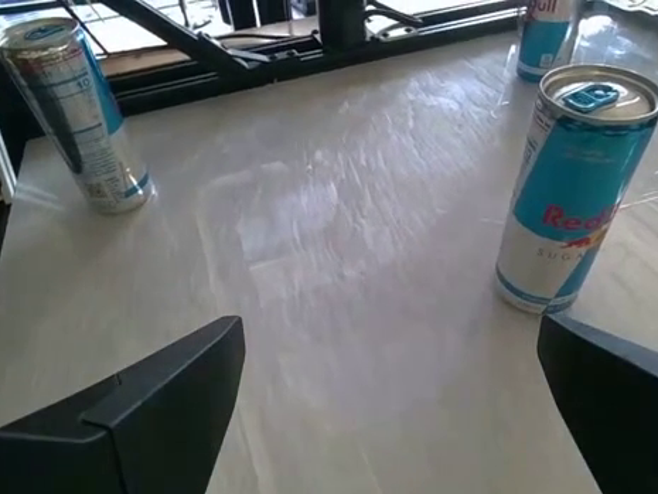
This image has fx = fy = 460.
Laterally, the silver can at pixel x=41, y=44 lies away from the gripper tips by eight inches to the left.
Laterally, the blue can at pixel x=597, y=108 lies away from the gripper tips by four inches to the right.
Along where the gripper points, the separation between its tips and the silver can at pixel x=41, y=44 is nine inches.
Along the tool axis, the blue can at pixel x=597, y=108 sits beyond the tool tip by four inches.
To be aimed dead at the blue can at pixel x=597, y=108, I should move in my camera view up.
